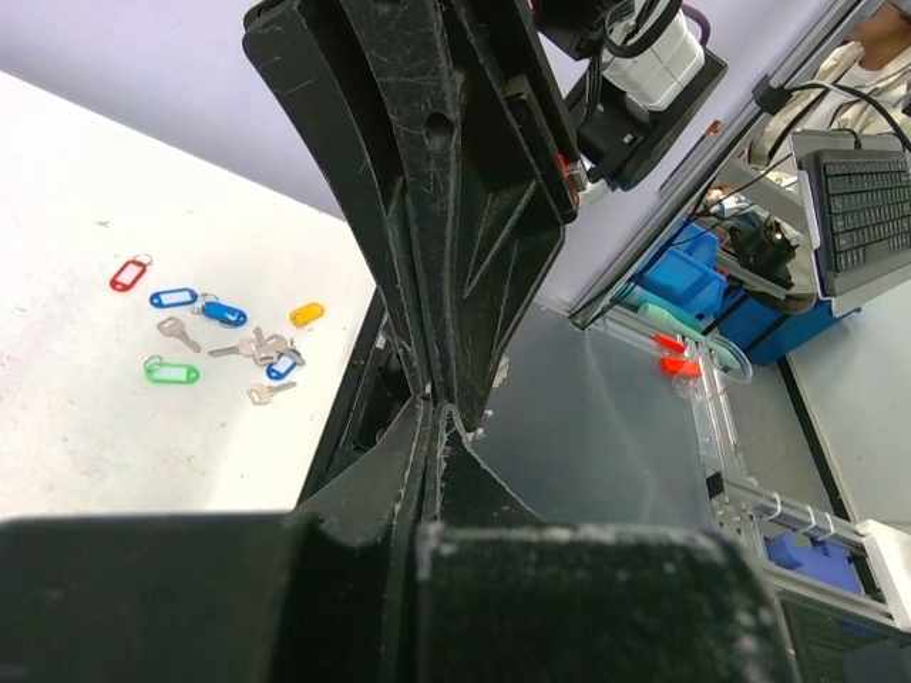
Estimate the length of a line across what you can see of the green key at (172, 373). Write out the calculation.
Real size ≈ 5.1 cm
Opposite edges: (144, 366), (196, 379)
Size in the image = √((196 − 144)² + (379 − 366)²) = 54 px
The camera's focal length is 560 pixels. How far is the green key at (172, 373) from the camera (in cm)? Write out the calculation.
Distance from the camera = focal length × real size / size in the image = 560 × 5.1 / 54 = 52.9 cm
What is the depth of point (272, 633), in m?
0.033
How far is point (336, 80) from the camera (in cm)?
14.4
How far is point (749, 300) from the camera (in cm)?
194.5
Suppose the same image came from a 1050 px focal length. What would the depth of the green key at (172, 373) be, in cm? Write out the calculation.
Distance from the camera = focal length × real size / size in the image = 1050 × 5.1 / 54 = 99.2 cm
